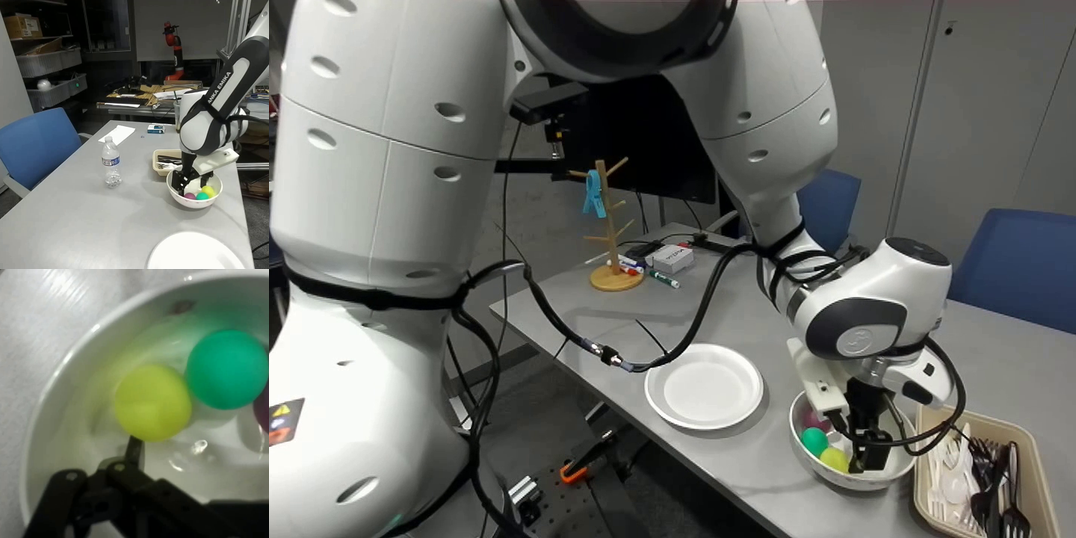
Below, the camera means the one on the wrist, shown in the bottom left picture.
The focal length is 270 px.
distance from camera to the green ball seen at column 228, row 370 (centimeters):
12.5
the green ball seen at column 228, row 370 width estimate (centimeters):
4.0
